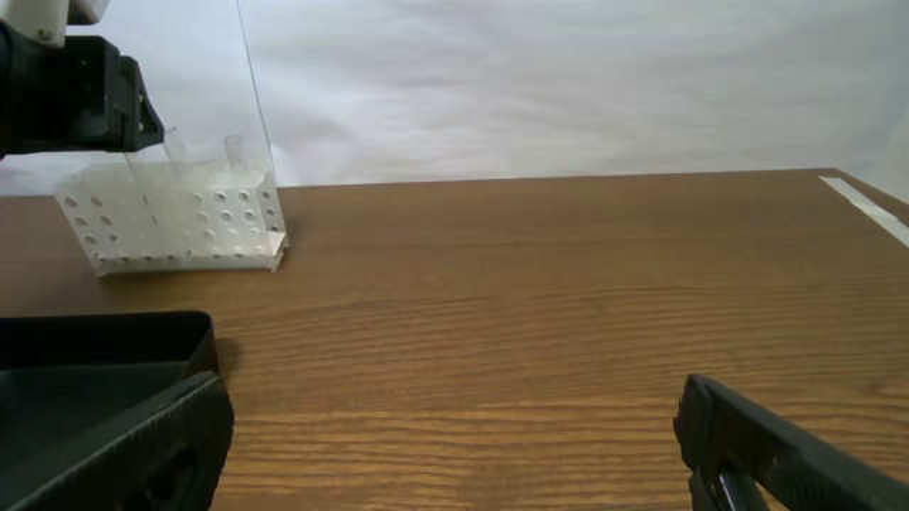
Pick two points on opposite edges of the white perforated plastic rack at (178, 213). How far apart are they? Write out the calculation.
Real span ≈ 19.2 cm
Edges: (62, 205), (277, 198)
Span in the image = √((277 - 62)² + (205 - 198)²) = 215 px
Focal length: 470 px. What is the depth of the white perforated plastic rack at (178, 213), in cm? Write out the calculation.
Depth = focal length × real span / span in the image = 470 × 19.2 / 215 = 42.0 cm
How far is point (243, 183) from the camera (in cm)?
41.9
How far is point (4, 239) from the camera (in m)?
0.518
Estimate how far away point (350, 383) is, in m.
0.328
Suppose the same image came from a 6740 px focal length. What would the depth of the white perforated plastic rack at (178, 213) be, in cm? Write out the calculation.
Depth = focal length × real span / span in the image = 6740 × 19.2 / 215 = 601.9 cm
